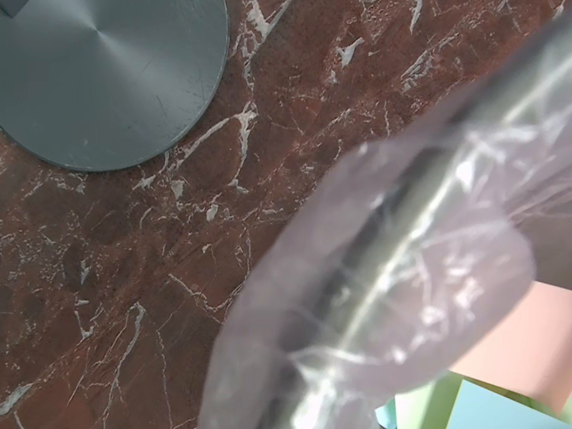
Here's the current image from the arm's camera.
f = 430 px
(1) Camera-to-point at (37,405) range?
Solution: 28.5 cm
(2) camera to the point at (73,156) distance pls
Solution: 31.4 cm
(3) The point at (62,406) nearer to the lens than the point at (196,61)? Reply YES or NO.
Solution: YES
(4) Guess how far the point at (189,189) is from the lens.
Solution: 32.9 cm
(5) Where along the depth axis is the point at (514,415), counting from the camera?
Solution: 20.9 cm
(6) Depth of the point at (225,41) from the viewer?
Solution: 34.2 cm
